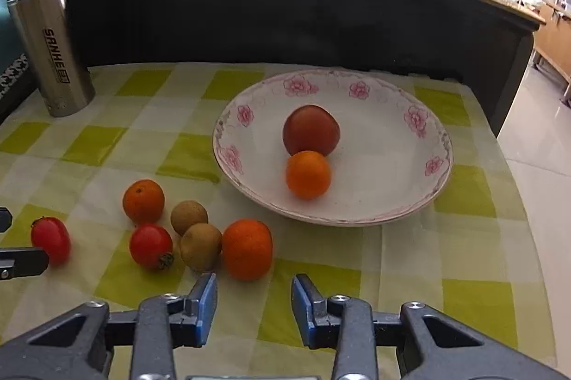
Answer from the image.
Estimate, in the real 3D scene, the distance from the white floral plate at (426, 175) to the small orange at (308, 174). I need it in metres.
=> ~0.091 metres
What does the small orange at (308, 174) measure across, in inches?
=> That'd be about 1.2 inches.
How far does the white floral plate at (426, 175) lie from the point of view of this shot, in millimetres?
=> Its depth is about 232 millimetres.
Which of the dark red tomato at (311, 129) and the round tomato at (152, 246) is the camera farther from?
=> The dark red tomato sits farther back.
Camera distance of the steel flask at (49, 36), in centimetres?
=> 28.5 centimetres.
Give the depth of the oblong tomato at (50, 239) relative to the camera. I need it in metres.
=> Somewhere near 0.213 metres.
